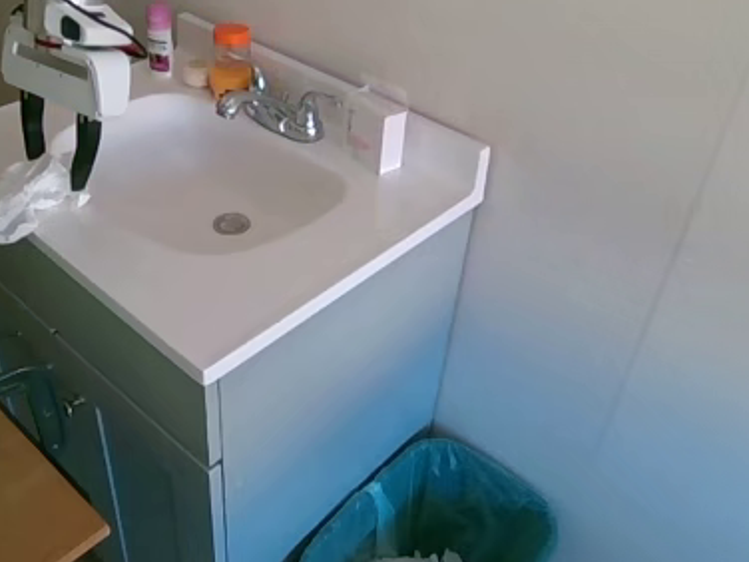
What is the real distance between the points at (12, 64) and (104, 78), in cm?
17.0
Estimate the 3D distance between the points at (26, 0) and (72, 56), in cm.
7.6
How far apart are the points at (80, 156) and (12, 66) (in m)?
0.15
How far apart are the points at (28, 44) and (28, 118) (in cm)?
9.0
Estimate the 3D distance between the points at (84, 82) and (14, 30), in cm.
13.8
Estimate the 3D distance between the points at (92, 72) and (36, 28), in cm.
8.5
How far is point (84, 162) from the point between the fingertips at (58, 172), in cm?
5.9
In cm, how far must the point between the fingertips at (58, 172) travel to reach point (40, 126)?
6.2
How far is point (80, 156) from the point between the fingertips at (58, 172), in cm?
6.5
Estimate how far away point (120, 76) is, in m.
0.86
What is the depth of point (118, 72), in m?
0.85
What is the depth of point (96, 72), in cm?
83.5
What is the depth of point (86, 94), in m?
0.86
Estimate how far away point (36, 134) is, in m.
0.96
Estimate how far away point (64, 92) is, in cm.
88.3
